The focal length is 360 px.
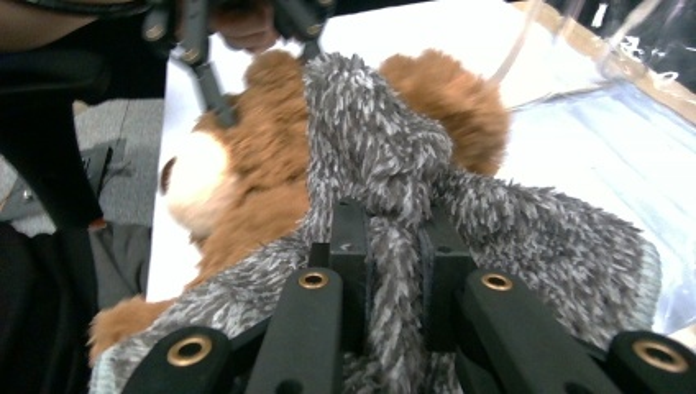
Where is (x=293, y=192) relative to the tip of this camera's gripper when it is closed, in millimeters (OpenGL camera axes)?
(-37, 9, -69)

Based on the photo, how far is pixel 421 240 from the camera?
0.274 feet

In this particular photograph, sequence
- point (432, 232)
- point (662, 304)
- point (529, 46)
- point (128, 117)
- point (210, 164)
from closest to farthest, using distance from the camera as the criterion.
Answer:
point (432, 232), point (210, 164), point (662, 304), point (529, 46), point (128, 117)

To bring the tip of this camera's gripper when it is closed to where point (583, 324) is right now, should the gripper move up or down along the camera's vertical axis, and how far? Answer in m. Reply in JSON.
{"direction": "down", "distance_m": 0.023}

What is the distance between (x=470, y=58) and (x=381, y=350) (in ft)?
1.469

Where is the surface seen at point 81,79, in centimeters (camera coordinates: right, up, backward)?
(-29.0, 12.7, -38.4)

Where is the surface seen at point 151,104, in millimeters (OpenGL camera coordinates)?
(-871, 411, -1577)

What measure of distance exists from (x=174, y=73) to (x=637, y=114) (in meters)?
0.520

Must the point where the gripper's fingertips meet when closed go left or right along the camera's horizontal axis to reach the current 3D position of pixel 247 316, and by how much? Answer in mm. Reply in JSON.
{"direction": "left", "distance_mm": 32}

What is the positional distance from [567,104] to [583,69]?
78 mm

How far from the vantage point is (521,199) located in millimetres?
94

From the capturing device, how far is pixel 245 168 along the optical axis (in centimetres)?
19.1

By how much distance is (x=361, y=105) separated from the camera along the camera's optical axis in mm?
94

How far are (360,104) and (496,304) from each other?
58mm

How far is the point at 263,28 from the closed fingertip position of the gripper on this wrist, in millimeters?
198

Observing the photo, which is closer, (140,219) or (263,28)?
(263,28)

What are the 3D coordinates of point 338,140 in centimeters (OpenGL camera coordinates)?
(-0.2, 1.5, -9.6)

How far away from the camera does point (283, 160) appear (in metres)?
0.191

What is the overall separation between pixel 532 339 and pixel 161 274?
0.861 feet

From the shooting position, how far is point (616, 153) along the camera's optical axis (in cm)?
32.2

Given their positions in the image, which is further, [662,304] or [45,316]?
[45,316]

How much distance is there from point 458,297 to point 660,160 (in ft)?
1.168

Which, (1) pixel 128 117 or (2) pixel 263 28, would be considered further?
(1) pixel 128 117

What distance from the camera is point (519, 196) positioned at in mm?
94

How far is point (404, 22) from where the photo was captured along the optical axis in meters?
0.516

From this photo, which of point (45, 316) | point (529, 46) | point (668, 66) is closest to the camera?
point (45, 316)

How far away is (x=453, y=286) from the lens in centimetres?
7.5
